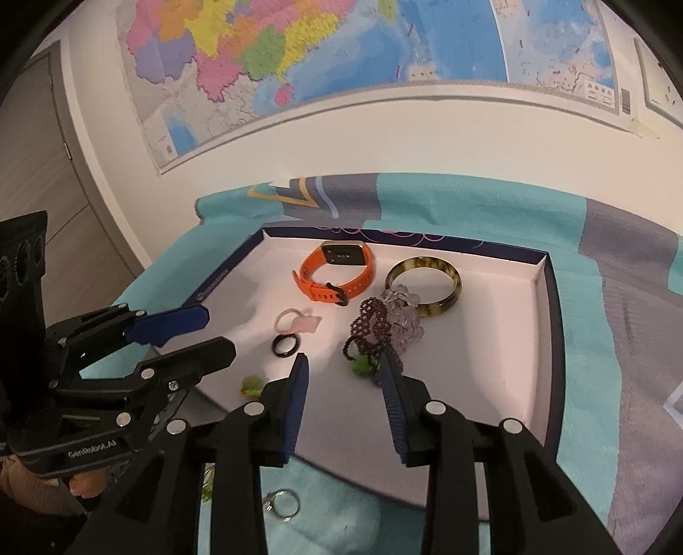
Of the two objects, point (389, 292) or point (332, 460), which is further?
point (389, 292)

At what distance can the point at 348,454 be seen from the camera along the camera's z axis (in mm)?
128

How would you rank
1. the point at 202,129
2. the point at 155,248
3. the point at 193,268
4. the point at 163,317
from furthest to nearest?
the point at 155,248 → the point at 202,129 → the point at 193,268 → the point at 163,317

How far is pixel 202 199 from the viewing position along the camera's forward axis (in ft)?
1.60

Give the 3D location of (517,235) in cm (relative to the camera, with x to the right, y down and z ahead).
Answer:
(19.3, -6.6, 23.8)

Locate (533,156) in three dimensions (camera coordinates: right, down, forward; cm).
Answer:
(20.3, -14.8, 19.3)

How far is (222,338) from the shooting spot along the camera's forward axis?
0.399 ft

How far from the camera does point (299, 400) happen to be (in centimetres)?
9.1

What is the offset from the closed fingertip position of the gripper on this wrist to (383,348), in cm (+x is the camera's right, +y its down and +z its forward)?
(2.5, -0.3, 3.5)

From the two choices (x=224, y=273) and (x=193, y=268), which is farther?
(x=193, y=268)

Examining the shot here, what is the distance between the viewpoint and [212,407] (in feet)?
0.56

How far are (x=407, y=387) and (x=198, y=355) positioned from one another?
0.321 feet

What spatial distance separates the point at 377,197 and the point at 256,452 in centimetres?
30.5

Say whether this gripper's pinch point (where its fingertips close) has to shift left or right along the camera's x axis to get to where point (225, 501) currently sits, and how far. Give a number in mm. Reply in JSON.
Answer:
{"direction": "left", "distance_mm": 27}

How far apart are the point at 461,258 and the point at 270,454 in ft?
0.65

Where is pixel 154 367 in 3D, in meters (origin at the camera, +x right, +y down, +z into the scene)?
(-0.087, 0.034, 0.095)

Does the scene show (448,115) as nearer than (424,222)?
Yes

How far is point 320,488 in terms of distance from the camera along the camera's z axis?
11.7cm

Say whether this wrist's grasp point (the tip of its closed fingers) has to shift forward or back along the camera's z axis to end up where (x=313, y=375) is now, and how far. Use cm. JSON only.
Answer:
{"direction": "forward", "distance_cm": 4.3}

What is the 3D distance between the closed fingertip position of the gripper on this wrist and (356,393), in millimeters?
37

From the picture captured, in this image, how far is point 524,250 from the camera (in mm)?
168

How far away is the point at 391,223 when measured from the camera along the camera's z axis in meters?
0.31

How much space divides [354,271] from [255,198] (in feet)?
0.91

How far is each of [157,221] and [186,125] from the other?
1.697 ft

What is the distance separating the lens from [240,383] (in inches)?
7.07

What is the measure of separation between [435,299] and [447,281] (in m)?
0.02

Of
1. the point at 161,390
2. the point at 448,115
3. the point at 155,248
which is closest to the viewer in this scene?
the point at 161,390
